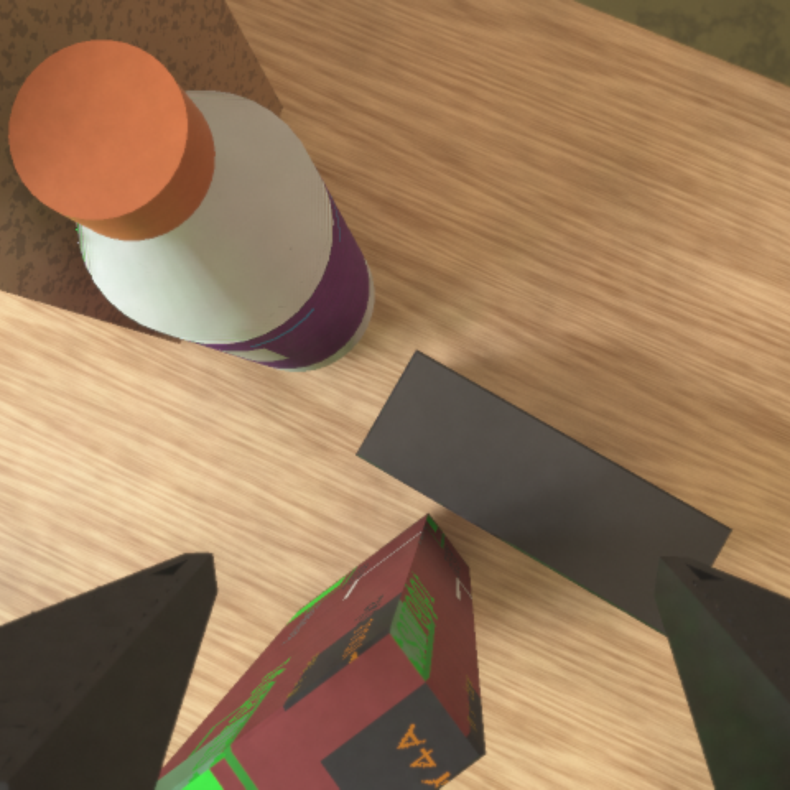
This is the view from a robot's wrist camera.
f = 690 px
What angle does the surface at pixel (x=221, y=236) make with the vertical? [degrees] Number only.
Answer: 28
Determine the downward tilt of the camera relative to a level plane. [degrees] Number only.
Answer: 84
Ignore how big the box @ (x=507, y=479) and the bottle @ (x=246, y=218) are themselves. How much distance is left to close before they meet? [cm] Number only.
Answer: 2.6
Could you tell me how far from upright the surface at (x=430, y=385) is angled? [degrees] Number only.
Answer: 90
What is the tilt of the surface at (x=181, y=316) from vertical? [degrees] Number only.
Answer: 28
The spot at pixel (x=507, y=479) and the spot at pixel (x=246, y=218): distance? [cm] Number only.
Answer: 9.7
